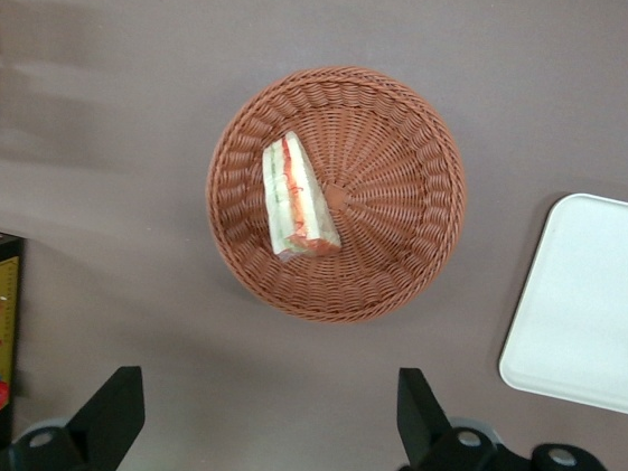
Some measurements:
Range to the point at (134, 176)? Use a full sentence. The z-distance from the camera to the point at (134, 176) is 55.8 cm.
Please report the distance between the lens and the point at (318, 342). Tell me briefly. The depth at the point at (318, 342) is 59.0 cm.
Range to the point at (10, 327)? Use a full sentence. Seen from the camera, the point at (10, 327) lies at a depth of 58.7 cm.
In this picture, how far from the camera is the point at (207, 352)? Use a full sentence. In this image, the depth of the point at (207, 352) is roughly 60.3 cm.
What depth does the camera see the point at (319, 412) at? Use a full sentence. Looking through the camera, the point at (319, 412) is about 61.1 cm away.
